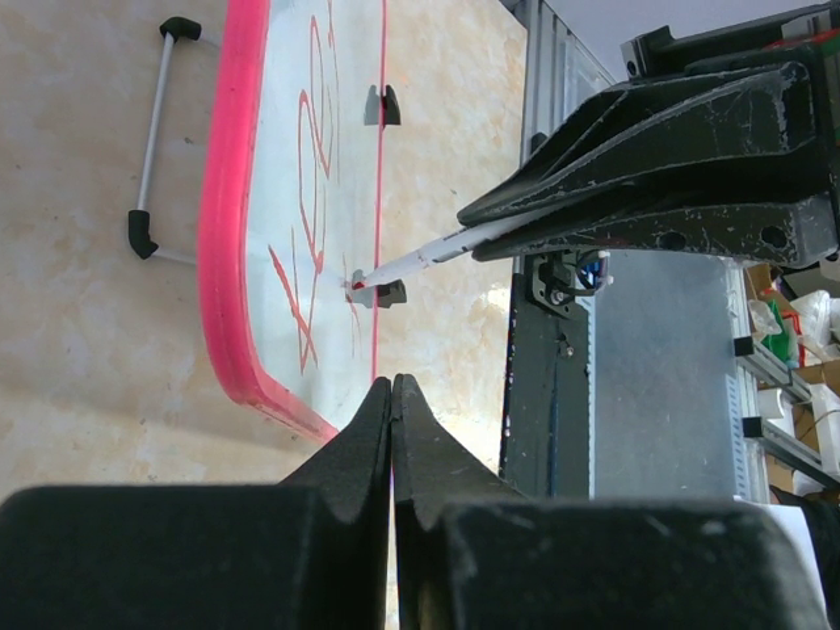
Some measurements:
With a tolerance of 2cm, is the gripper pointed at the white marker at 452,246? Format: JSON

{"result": false}

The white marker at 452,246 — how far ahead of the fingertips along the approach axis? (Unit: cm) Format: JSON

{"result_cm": 9}

